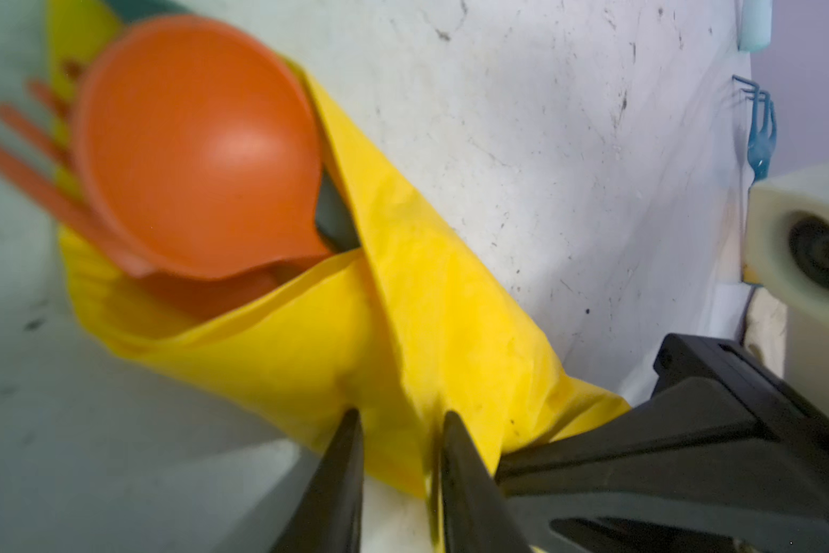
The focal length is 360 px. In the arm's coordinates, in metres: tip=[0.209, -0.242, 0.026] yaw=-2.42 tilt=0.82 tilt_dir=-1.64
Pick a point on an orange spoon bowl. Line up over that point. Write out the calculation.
Orange spoon bowl: at (195, 146)
Going straight down, the gripper lands at: (401, 436)
Error right in the image ~ -0.051 m
Error up in the image ~ 0.062 m
Image right, in the arm's axes = (cos(yaw), sin(yaw)) = (cos(-2.42), sin(-2.42)) = (-0.751, -0.661)
Image up, in the arm's axes = (-sin(yaw), cos(yaw)) = (0.661, -0.751)
Move = error right * image right + error up * image up = -0.051 * (-0.751, -0.661) + 0.062 * (0.661, -0.751) = (0.079, -0.013) m
Goal = tip + move = (0.209, -0.242) + (0.079, -0.013) = (0.288, -0.255) m
Length of the move = sqrt(0.079**2 + (-0.013)**2) = 0.080 m
Lined up to begin with (within 0.02 m)? 0.080 >= 0.02, so no
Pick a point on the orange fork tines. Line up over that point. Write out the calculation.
Orange fork tines: at (24, 135)
Going straight down, the gripper lands at: (401, 436)
Error right in the image ~ -0.073 m
Error up in the image ~ 0.064 m
Image right, in the arm's axes = (cos(yaw), sin(yaw)) = (cos(-2.42), sin(-2.42)) = (-0.751, -0.661)
Image up, in the arm's axes = (-sin(yaw), cos(yaw)) = (0.661, -0.751)
Move = error right * image right + error up * image up = -0.073 * (-0.751, -0.661) + 0.064 * (0.661, -0.751) = (0.097, 0.000) m
Goal = tip + move = (0.209, -0.242) + (0.097, 0.000) = (0.306, -0.242) m
Length of the move = sqrt(0.097**2 + 0.000**2) = 0.097 m
Lined up to begin with (within 0.02 m)? 0.097 >= 0.02, so no
